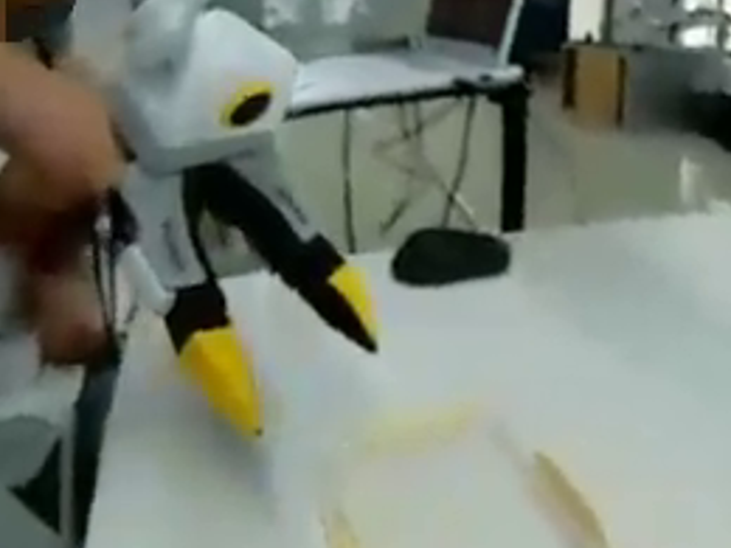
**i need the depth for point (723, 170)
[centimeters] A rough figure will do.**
Roughly 352 centimeters.

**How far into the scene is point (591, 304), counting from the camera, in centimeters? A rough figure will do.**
44 centimeters.

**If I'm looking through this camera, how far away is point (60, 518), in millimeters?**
That's 537 millimeters.

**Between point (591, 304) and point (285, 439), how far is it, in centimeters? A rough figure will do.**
I'd say 26 centimeters.

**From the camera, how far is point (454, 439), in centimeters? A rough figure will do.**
That's 31 centimeters.

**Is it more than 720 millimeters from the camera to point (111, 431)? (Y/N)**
N

